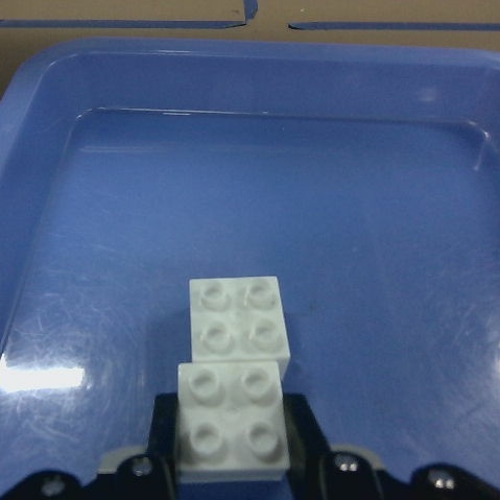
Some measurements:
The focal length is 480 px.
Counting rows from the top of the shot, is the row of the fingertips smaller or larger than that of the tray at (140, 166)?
larger
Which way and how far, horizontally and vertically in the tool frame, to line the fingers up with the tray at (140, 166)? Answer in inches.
1.5 inches to the left, 3.6 inches up
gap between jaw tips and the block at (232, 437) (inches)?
0.7 inches
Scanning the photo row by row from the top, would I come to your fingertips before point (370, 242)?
no
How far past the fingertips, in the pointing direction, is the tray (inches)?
3.5 inches
